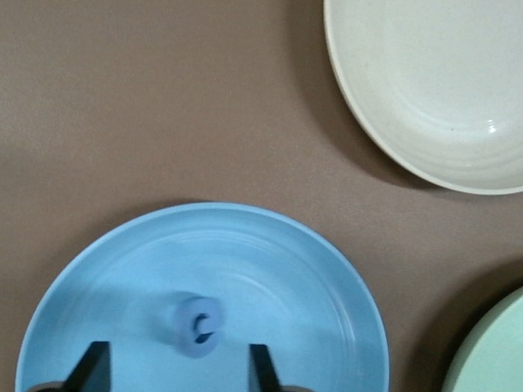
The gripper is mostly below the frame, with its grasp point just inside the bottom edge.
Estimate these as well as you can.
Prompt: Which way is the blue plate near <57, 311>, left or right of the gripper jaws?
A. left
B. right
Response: A

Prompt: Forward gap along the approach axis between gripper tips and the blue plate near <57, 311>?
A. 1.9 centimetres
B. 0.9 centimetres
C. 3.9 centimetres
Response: C

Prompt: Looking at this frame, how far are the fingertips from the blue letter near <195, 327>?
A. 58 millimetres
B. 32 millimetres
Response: A

